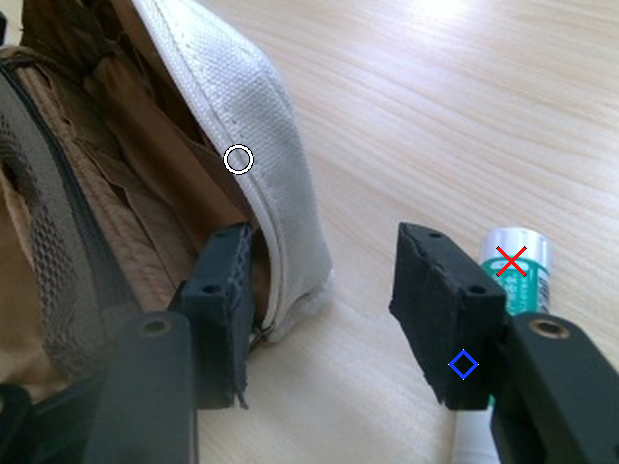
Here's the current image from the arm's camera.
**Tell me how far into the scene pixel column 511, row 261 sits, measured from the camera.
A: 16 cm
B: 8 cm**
A

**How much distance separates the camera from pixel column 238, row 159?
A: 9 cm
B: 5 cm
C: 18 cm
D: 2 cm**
A

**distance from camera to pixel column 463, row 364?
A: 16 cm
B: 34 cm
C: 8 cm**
C

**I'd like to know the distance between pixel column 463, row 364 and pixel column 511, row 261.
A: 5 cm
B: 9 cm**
B

